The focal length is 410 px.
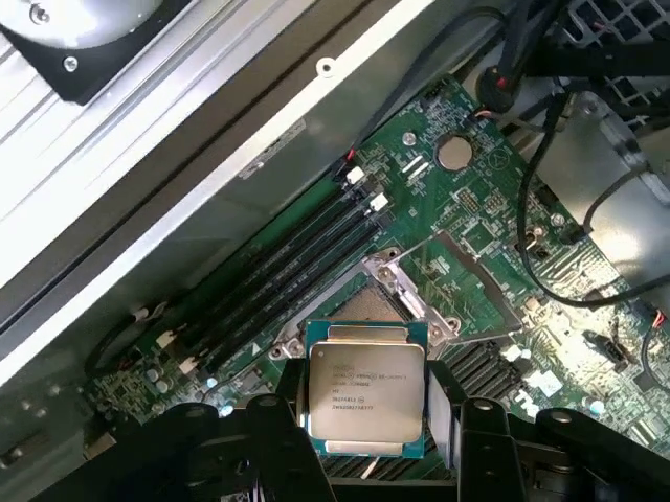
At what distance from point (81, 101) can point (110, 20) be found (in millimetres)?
57

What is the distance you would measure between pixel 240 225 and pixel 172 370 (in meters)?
0.116

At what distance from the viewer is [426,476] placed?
0.256 m

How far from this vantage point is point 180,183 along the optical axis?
0.102 meters

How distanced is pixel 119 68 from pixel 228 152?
229 millimetres

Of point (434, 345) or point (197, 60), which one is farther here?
point (197, 60)

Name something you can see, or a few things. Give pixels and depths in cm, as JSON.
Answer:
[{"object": "cpu", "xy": [364, 389], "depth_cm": 14.0}]

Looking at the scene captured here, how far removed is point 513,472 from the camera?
0.076 metres

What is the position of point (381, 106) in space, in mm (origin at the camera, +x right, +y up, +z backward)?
(25, 78, -215)

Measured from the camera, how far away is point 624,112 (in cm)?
23.2

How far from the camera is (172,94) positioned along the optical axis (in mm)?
279

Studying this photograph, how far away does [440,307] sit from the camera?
9.95 inches

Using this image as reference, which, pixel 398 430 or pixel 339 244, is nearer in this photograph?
pixel 398 430

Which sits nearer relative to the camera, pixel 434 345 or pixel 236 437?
pixel 236 437

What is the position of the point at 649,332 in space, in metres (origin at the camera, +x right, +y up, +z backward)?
(0.179, -0.043, -0.231)

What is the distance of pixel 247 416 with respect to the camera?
0.099 m

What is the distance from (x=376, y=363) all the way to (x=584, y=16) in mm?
221

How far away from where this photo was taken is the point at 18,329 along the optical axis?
105 mm
